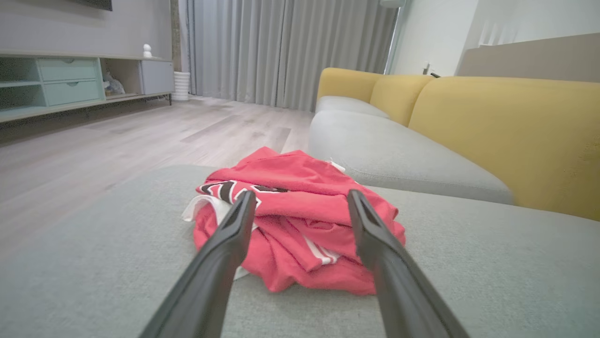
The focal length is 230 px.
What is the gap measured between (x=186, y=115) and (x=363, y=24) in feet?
8.726

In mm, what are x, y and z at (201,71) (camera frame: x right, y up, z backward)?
(-1511, 1666, -3479)

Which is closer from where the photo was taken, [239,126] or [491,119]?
[491,119]

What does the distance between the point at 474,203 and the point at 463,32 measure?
1.802 meters

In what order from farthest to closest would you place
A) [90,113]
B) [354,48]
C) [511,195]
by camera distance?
[354,48] → [90,113] → [511,195]

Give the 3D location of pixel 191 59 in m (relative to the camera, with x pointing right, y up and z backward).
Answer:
(-1.656, 1.817, -3.422)

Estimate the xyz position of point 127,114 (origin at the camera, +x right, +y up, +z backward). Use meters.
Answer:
(-1.608, 0.607, -2.081)

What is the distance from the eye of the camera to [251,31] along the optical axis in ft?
10.624

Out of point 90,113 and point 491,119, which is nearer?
point 491,119

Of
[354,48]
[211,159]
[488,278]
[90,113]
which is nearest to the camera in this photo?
[488,278]

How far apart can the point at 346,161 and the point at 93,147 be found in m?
1.544

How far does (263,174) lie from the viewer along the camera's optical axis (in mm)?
256

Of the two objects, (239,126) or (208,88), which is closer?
(239,126)

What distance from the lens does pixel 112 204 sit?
0.304m

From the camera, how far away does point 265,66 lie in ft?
11.217

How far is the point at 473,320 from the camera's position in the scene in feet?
0.642

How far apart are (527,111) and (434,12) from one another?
6.404ft

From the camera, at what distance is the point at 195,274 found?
0.063 meters

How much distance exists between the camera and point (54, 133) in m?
1.461

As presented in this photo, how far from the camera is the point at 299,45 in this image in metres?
3.286

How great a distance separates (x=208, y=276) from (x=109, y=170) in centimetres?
140.9

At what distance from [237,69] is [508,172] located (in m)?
3.574

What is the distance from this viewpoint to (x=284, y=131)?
226.1cm
